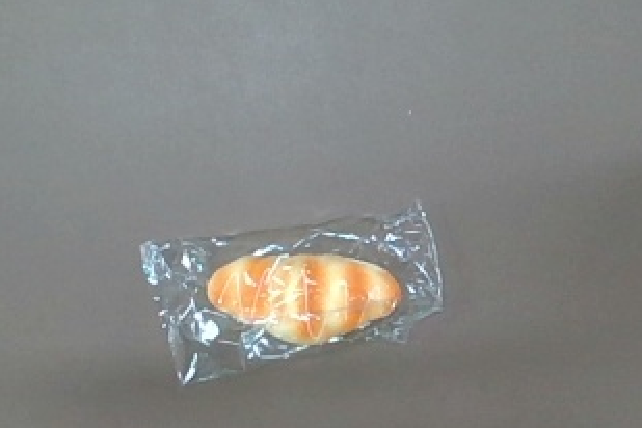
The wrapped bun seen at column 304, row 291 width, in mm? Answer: Probably around 62 mm.
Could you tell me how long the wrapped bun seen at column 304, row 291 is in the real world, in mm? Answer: I make the wrapped bun seen at column 304, row 291 about 132 mm.
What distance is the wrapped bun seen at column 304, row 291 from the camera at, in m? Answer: I'd say 0.537 m.
